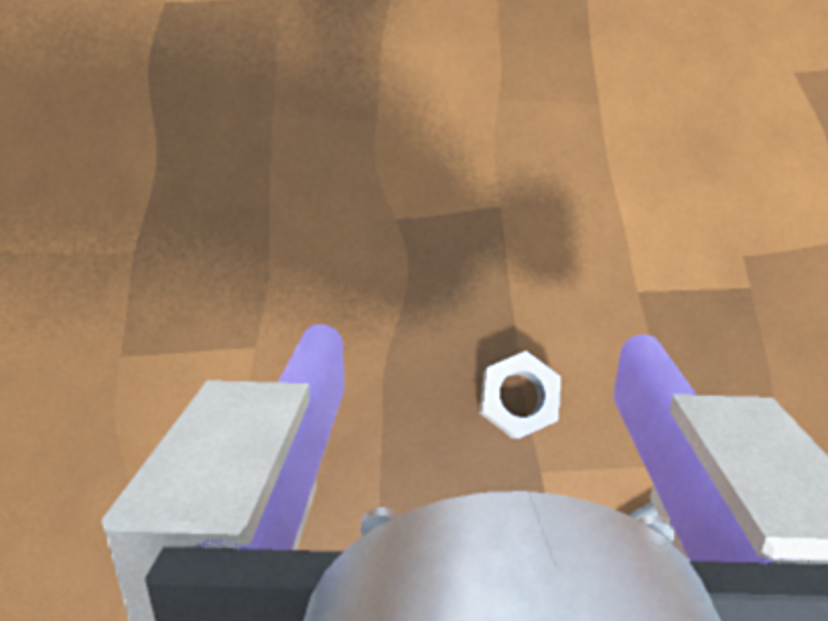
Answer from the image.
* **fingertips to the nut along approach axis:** 42 mm
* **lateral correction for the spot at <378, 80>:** left
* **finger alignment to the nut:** 25 mm right, 33 mm down
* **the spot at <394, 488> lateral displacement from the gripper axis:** 27 mm left
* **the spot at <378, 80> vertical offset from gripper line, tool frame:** 66 mm up
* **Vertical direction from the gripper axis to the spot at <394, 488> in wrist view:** down
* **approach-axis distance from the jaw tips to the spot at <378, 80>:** 128 mm
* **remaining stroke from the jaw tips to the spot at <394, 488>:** 27 mm
